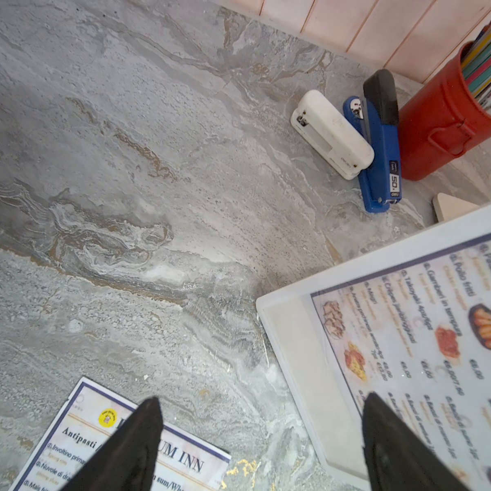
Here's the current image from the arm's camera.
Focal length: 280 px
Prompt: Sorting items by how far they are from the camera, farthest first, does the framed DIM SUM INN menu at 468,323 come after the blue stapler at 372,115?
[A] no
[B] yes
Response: B

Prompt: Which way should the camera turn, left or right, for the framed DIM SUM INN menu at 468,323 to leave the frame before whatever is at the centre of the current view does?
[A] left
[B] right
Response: A

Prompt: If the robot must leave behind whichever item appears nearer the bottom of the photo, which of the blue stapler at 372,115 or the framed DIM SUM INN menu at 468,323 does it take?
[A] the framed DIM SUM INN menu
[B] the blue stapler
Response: B

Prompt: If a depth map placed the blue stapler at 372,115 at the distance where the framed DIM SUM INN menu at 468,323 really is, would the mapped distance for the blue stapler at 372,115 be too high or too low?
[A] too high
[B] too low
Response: B

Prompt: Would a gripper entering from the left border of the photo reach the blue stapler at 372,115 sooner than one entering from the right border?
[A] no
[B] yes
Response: A

